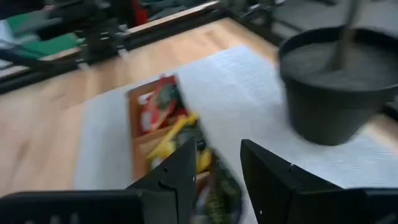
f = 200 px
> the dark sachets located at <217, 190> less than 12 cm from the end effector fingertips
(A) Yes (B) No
(A)
